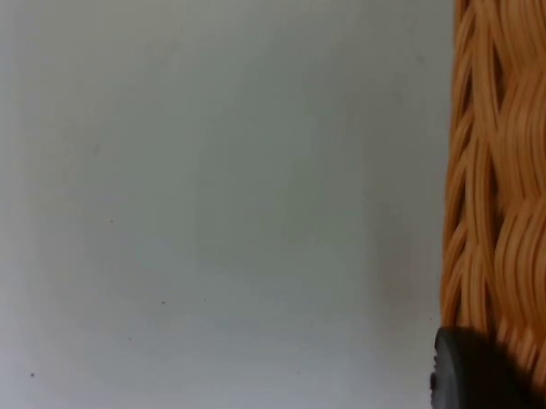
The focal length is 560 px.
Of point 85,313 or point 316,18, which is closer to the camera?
point 85,313

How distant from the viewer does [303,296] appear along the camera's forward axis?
0.265 metres

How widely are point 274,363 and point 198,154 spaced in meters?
0.102

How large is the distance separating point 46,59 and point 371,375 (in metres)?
0.207

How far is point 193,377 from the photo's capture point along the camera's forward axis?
244 mm

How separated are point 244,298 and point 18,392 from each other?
0.318ft

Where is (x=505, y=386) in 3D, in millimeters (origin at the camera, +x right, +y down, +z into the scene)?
(48, 38, 115)

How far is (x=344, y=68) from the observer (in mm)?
275

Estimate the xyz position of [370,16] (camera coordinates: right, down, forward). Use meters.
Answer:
(0.049, -0.093, 0.280)

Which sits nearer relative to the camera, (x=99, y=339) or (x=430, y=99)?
(x=99, y=339)

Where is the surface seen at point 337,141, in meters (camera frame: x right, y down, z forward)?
(0.031, -0.031, 0.273)

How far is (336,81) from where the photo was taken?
0.273 meters

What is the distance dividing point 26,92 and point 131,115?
0.130 feet

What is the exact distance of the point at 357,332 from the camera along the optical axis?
0.909ft

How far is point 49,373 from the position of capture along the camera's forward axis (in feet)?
0.724

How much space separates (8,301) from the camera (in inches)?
8.47

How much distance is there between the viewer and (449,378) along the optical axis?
0.119 metres

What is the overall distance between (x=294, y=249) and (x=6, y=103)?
0.135 meters

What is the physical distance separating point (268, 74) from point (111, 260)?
0.358 ft

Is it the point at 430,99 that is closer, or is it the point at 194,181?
the point at 194,181

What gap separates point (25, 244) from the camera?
0.714 feet
